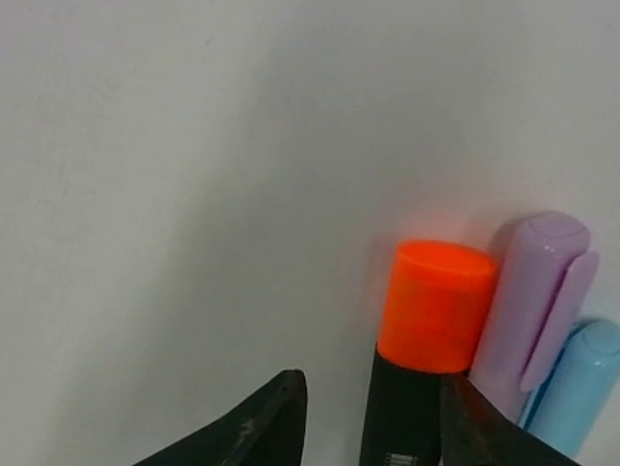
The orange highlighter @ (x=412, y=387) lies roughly 1.5 cm from the fingertips.
